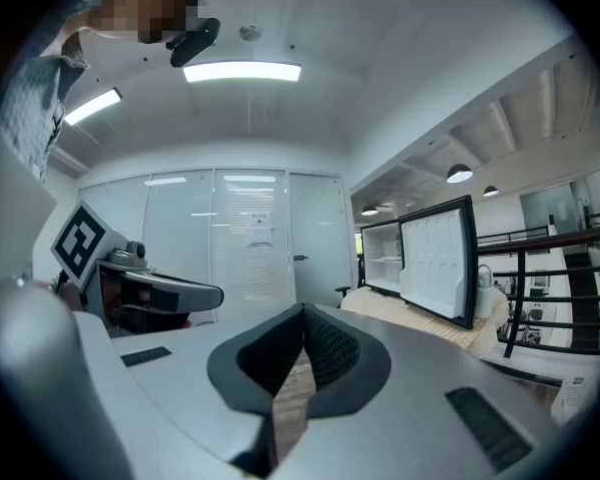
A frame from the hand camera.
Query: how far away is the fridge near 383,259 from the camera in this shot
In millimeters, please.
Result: ~958 mm
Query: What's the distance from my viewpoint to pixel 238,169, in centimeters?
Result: ~201.4 cm
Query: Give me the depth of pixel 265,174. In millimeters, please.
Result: ~2102 mm
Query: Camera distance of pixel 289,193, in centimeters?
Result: ~215.3 cm
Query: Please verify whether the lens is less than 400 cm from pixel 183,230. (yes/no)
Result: yes
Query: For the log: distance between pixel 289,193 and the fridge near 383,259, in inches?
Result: ~64.1 in
